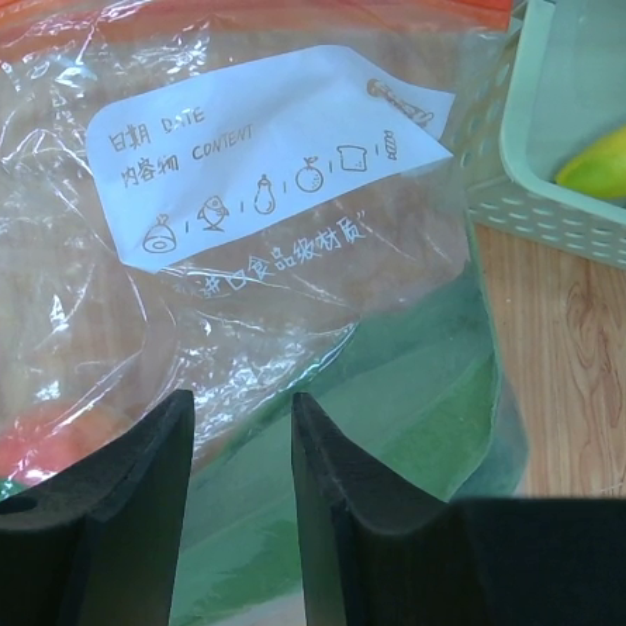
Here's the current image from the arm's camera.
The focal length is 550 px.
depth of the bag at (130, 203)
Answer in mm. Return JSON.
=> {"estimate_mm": 164}
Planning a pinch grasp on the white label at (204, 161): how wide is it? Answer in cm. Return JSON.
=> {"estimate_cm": 4.9}
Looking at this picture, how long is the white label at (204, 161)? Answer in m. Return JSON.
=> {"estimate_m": 0.112}
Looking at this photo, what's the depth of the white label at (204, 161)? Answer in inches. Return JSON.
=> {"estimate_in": 6.6}
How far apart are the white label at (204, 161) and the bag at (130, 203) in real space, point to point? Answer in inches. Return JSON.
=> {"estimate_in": 1.0}
